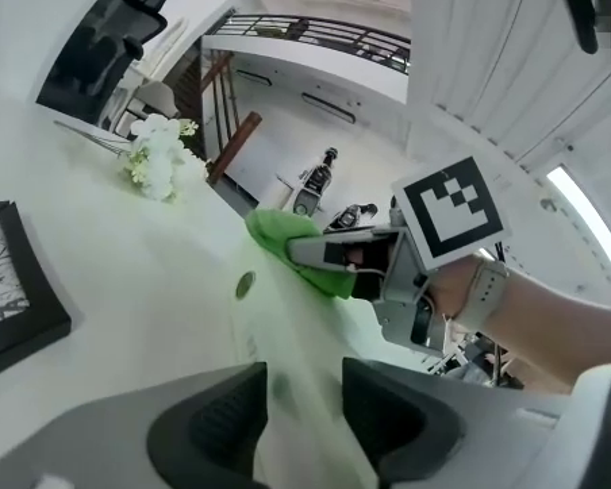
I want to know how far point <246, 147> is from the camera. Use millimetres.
~4159 mm.
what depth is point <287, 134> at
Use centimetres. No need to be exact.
~389 cm.
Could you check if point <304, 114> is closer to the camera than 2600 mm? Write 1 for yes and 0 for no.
0
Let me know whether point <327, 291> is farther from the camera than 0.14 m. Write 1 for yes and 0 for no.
1
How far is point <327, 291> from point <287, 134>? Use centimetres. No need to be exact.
~435 cm.
